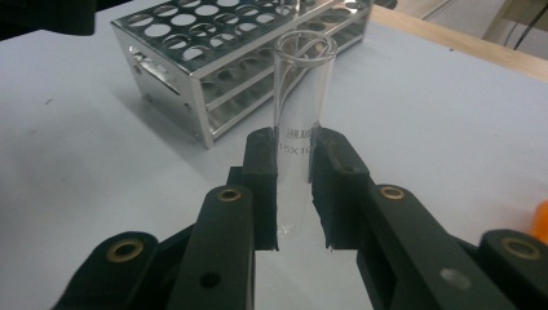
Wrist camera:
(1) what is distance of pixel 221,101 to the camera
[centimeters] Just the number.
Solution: 21.1
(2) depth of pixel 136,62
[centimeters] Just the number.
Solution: 23.0
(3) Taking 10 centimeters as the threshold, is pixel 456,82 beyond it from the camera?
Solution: Yes
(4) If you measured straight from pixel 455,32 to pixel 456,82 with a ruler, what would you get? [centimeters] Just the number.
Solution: 16.7
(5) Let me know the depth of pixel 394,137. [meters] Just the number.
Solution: 0.243
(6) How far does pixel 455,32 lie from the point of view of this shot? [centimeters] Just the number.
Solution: 40.7
